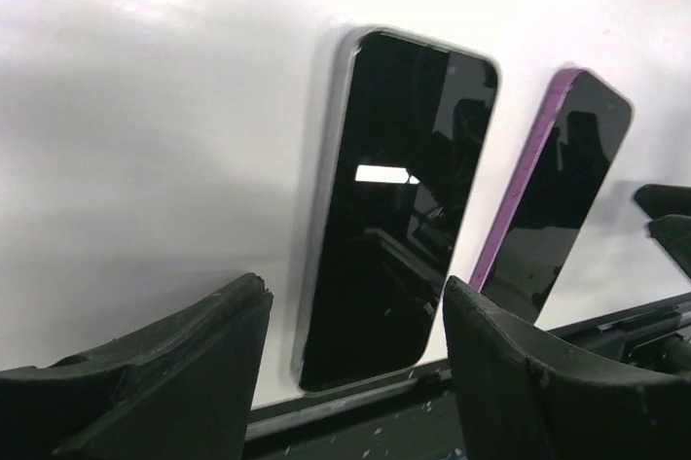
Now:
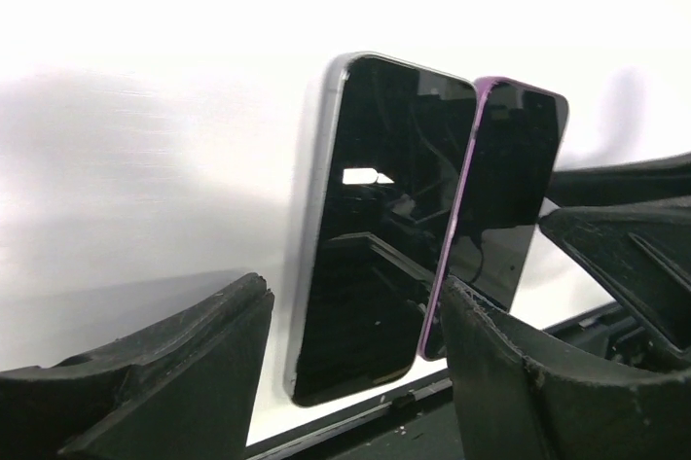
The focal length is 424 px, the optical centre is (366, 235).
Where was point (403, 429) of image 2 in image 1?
[429, 406]
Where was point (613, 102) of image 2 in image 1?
[670, 113]
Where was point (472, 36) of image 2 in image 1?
[557, 25]
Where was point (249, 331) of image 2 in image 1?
on the gripper
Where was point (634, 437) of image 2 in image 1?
on the gripper
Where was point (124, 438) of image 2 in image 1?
on the gripper
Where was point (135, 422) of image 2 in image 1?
on the gripper
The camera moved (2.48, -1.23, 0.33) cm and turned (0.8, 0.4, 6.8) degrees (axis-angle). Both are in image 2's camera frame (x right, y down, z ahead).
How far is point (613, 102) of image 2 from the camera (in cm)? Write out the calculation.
In image 1: (670, 113)
Lens distortion: small
With the camera's turn undone = (670, 113) rotated by (-0.8, -0.4, -6.8) degrees = (648, 85)
Parallax in x = 648 - 613 = 35 px
Pixels from centre = 648 - 366 = 282 px
Depth = (focal length * move right - pixels from centre * move ahead) / parallax = (424 * 2.48 - 282 * 0.33) / 35 = (1051.52 - 93.06) / 35 = 958.46 / 35 = 27.4 cm
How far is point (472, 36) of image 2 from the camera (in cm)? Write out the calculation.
In image 1: (557, 25)
Lens distortion: small
With the camera's turn undone = (557, 25) rotated by (-0.8, -0.4, -6.8) degrees = (527, 12)
Parallax in x = 527 - 472 = 55 px
Pixels from centre = 527 - 366 = 161 px
Depth = (focal length * move right - pixels from centre * move ahead) / parallax = (424 * 2.48 - 161 * 0.33) / 55 = (1051.52 - 53.13) / 55 = 998.39 / 55 = 18.2 cm
